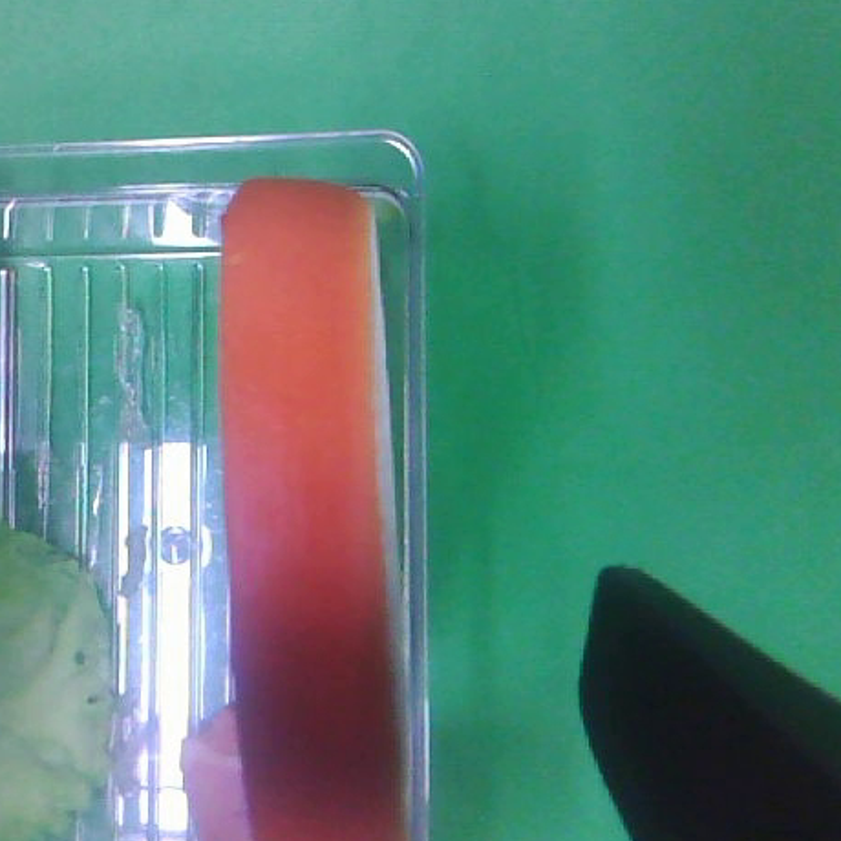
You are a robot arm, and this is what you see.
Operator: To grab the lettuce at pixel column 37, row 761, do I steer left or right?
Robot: Left.
